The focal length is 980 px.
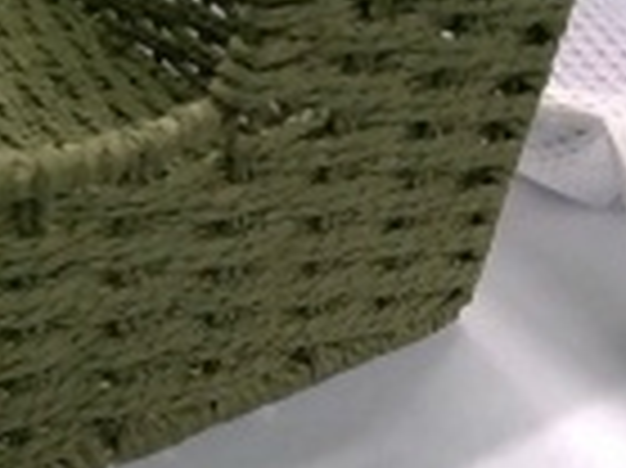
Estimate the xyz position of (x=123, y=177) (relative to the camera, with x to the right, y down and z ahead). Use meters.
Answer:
(-0.031, -0.009, 0.159)

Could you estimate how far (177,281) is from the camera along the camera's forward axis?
177 millimetres

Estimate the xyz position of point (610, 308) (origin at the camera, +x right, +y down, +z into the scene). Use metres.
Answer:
(0.084, 0.021, 0.276)

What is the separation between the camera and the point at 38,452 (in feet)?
0.57

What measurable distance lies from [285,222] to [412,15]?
45 millimetres

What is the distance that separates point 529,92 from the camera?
0.716ft

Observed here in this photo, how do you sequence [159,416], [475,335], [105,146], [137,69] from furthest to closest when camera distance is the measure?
1. [137,69]
2. [475,335]
3. [159,416]
4. [105,146]

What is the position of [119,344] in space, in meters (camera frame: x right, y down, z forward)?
(-0.035, 0.020, 0.175)

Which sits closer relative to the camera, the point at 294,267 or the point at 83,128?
the point at 294,267

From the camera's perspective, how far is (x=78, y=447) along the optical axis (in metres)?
0.18

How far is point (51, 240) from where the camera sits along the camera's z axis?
6.10 inches

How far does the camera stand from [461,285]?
9.64 inches

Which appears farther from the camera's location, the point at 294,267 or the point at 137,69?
the point at 137,69

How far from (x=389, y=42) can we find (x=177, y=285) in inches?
2.32

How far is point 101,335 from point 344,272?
0.06 meters

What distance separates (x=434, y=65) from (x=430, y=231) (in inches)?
1.77

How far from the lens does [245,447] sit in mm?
207

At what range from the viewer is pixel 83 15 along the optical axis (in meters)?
0.37

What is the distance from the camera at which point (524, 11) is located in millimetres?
201

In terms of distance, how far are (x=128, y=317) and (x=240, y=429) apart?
4.9cm

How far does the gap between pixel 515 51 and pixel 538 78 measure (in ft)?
0.04

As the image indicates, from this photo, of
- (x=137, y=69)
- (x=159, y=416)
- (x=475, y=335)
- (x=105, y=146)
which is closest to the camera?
(x=105, y=146)

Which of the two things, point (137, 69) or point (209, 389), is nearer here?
point (209, 389)
